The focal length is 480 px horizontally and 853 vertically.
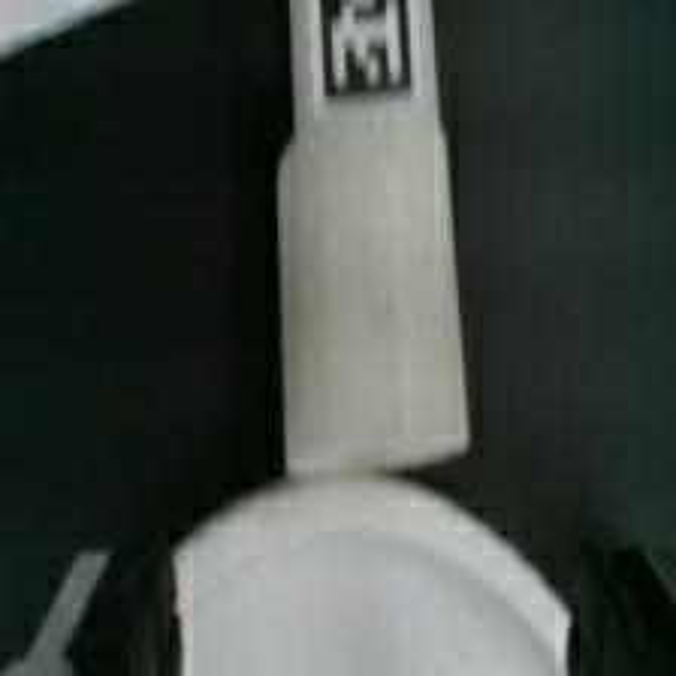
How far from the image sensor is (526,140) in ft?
0.483

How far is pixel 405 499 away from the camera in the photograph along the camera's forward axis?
12.2cm

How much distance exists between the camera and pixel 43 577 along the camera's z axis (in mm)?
128

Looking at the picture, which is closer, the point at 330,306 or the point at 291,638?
the point at 330,306

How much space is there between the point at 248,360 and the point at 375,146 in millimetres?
55

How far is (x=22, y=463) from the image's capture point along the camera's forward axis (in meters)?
0.129

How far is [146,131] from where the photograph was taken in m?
0.135

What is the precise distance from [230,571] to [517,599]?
74 millimetres

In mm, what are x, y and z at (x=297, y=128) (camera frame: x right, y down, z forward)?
(-10, -26, 108)

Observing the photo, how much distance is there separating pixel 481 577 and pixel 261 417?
0.064 meters

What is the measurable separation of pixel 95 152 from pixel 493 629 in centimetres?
13.4

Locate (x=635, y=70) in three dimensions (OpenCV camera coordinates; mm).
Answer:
(93, -47, 152)

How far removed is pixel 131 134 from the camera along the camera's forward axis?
135mm

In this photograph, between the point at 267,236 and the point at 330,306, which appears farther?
the point at 267,236

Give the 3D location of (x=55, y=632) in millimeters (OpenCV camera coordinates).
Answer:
(-40, 24, 67)

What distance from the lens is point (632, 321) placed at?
0.487ft

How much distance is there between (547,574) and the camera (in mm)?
141

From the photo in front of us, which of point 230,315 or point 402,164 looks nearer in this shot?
point 402,164

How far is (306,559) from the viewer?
0.423 feet

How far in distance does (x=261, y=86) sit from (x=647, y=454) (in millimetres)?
132

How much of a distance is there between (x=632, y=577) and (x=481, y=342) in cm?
7.2
